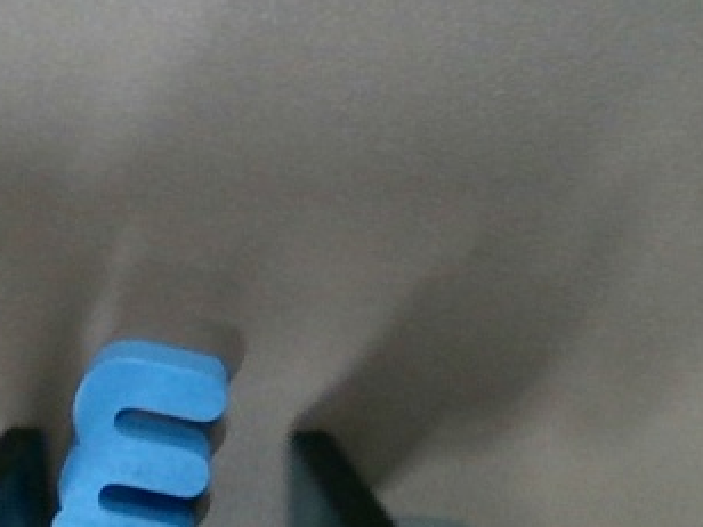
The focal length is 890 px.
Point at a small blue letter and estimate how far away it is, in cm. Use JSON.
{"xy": [138, 468], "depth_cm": 14.3}
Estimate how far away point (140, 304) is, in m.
0.147
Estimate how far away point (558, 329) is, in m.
0.146
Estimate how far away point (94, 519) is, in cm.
14.5
